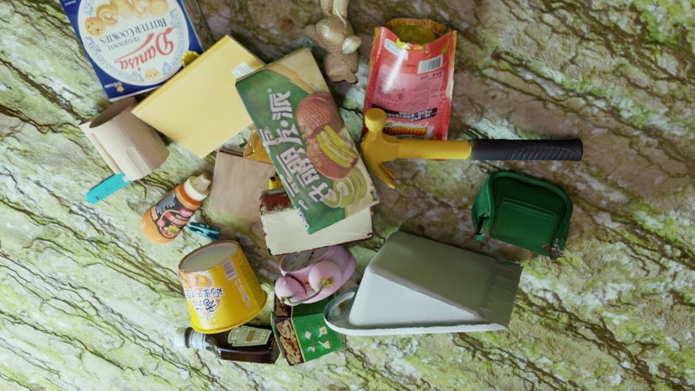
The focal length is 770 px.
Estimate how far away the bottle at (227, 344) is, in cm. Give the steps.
Endpoints: (176, 337), (277, 346)
True size: about 18.1 cm
Size in the image = sqrt((277 - 176)^2 + (346 - 337)^2) = 101 px
Depth = focal length * true size / size in the image = 770 * 18.1 / 101 = 138.0 cm
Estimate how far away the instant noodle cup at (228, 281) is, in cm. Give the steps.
Endpoints: (204, 245), (235, 326)
True size: about 14.4 cm
Size in the image = sqrt((235 - 204)^2 + (326 - 245)^2) = 87 px
Depth = focal length * true size / size in the image = 770 * 14.4 / 87 = 127.4 cm
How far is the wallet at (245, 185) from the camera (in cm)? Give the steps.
Endpoints: (242, 153), (225, 216)
True size: about 10.4 cm
Size in the image = sqrt((242 - 225)^2 + (216 - 153)^2) = 65 px
Depth = focal length * true size / size in the image = 770 * 10.4 / 65 = 123.2 cm
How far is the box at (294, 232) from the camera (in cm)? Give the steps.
Endpoints: (262, 229), (371, 209)
True size: about 16.7 cm
Size in the image = sqrt((371 - 262)^2 + (229 - 209)^2) = 111 px
Depth = focal length * true size / size in the image = 770 * 16.7 / 111 = 115.8 cm
